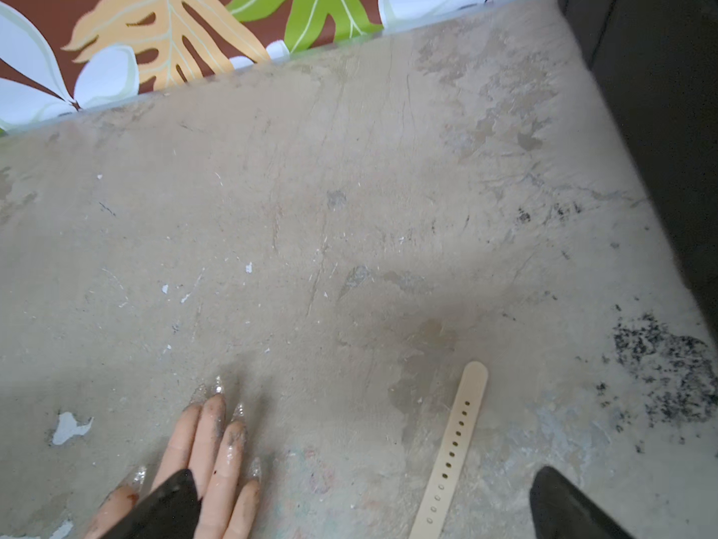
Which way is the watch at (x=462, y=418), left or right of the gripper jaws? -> Right.
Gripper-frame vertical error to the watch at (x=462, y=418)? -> Down: 6.1 cm.
